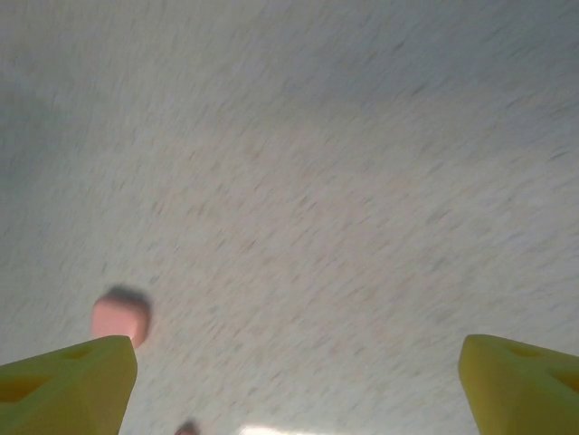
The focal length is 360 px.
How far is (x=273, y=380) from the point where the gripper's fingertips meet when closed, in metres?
0.21

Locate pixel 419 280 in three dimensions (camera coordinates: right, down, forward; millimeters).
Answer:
(92, 42, 252)

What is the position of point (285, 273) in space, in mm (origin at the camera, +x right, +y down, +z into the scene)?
(-4, 42, 289)

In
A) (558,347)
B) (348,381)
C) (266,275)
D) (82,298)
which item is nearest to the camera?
(558,347)

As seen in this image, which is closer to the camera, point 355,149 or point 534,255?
point 534,255

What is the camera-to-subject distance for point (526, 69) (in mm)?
239

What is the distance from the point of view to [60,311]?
37.8 cm

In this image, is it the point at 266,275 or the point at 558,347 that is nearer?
the point at 558,347

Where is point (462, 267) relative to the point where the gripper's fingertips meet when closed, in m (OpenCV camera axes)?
(0.117, -0.002, 0.150)

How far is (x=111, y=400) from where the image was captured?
0.08 m

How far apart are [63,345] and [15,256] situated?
13.0cm

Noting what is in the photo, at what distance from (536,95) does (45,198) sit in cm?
48.0

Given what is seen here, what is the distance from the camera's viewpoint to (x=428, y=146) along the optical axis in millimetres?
258

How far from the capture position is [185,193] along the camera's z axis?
1.089ft

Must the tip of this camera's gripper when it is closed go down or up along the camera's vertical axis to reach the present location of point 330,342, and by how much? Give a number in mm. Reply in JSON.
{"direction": "down", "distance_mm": 58}

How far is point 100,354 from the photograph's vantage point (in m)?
0.08

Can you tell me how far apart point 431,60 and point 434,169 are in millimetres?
83

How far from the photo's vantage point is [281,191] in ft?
0.97

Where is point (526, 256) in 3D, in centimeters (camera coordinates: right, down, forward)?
(15.5, 2.3, 23.0)

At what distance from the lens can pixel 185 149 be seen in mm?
336

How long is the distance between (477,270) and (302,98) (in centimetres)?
18.9

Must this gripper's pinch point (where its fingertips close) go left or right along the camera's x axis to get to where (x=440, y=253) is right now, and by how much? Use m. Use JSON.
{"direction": "right", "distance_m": 0.104}

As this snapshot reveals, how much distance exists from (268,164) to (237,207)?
4.6cm

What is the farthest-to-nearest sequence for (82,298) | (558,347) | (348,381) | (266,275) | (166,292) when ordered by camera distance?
(82,298) → (166,292) → (266,275) → (348,381) → (558,347)

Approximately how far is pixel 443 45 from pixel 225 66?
187mm

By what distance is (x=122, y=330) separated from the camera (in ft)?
1.07
